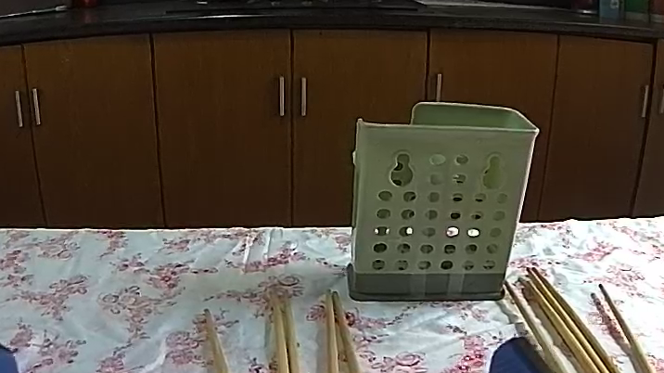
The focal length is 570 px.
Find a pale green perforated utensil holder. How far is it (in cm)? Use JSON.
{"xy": [440, 218], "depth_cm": 40.9}
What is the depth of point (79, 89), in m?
1.55
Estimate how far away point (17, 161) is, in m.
1.62
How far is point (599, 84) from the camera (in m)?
1.51
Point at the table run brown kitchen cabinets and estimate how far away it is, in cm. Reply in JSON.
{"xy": [222, 133], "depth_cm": 159.4}
